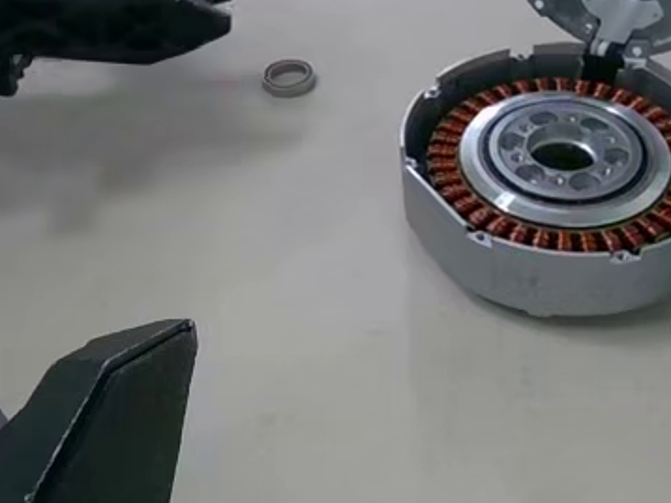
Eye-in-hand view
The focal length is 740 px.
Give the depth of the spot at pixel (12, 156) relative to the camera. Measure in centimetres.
About 27.5 centimetres
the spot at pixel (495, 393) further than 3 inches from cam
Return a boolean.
True
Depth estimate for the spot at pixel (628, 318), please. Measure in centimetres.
About 19.4 centimetres
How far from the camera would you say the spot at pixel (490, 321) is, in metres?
About 0.199 metres
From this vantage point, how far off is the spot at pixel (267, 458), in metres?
About 0.180 metres
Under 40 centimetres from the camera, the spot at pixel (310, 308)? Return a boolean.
True
